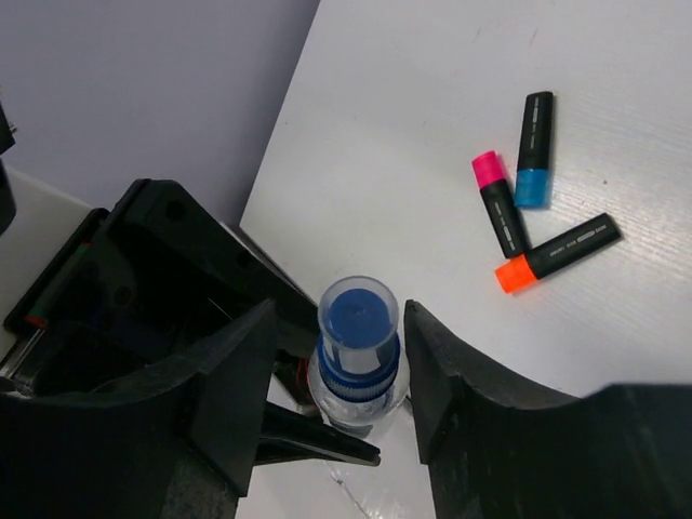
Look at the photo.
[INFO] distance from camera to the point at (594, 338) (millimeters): 343
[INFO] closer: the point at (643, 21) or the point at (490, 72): point at (643, 21)
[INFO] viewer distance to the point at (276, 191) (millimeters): 671
